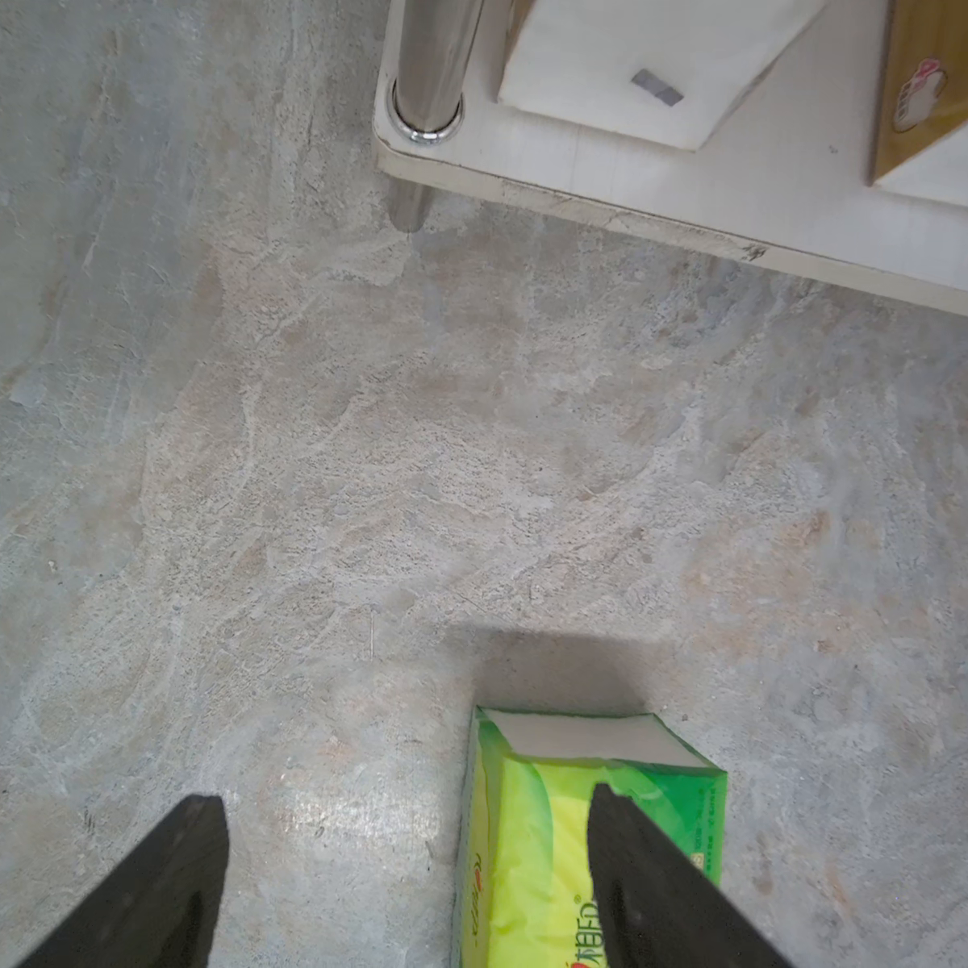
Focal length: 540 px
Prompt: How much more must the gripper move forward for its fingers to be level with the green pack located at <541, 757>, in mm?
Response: 89

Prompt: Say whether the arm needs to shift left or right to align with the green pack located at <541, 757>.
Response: right

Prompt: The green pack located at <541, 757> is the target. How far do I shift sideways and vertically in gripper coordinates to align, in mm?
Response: 52 right, 94 down

